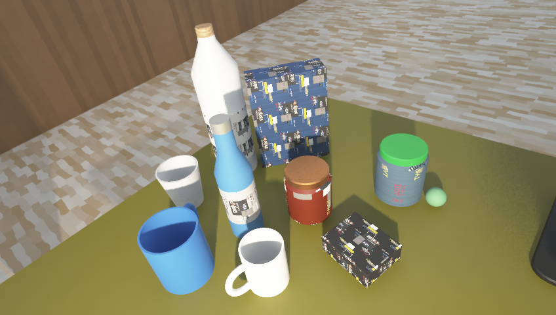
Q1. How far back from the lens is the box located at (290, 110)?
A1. ~0.66 m

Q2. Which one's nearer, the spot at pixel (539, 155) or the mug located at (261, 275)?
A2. the mug located at (261, 275)

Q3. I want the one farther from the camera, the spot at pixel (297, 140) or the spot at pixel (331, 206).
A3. the spot at pixel (297, 140)

